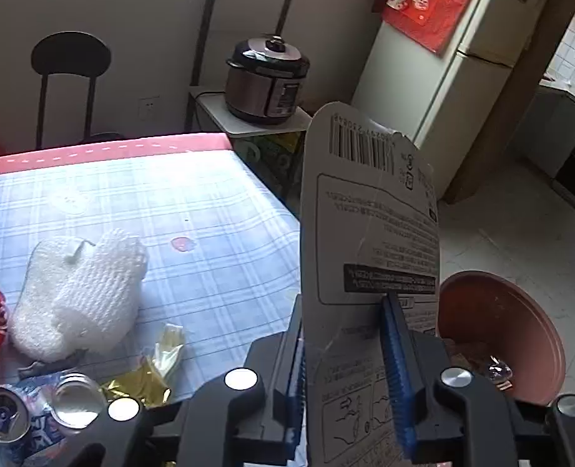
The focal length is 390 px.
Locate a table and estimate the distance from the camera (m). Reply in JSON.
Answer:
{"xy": [196, 212], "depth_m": 0.499}

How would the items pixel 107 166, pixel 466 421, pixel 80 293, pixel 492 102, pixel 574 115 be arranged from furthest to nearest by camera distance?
1. pixel 574 115
2. pixel 492 102
3. pixel 107 166
4. pixel 80 293
5. pixel 466 421

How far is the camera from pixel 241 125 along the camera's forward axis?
1.27 metres

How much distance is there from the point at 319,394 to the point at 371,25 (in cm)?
192.7

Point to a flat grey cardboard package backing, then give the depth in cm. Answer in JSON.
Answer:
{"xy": [371, 250], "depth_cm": 11.4}

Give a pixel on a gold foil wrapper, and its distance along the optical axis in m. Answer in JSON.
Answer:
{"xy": [137, 384], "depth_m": 0.295}

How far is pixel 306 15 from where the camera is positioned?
57.80 inches

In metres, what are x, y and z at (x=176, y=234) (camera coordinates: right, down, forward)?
(-0.138, 0.002, 0.463)

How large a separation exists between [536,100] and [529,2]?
1.45 meters

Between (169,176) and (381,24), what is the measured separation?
1.62m

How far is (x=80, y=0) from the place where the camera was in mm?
940

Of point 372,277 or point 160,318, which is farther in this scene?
point 160,318

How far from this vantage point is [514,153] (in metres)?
2.79

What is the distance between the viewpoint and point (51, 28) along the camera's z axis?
0.95 meters

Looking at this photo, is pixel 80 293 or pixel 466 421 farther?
pixel 80 293

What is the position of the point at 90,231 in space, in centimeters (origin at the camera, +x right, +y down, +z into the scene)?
(-24.7, 0.0, 43.4)

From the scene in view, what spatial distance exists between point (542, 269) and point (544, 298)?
27.0 cm

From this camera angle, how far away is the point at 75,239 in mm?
389

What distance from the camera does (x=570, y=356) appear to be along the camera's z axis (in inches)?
54.99

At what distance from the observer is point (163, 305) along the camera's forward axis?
1.280 feet
